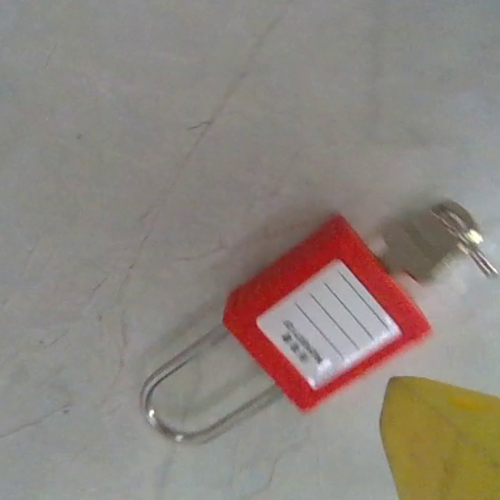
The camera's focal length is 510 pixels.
The key near <437, 243> — left of the gripper or not? Write 1 for yes and 0 for no.

0

How far laterally do the gripper fingers have to travel to be aligned with the padlock near <327, 312> in cm? Tell me briefly.

For the padlock near <327, 312>: 4.1 centimeters to the right.

find the forward offset of the padlock near <327, 312> from the fingertips along the tool axis
Measure in cm. Answer in a sentence.

That'd be 4.8 centimeters.

Robot, how far forward along the tool axis is the key near <437, 243> from your fingertips in cm? Tell me briefly.

5.5 centimeters.

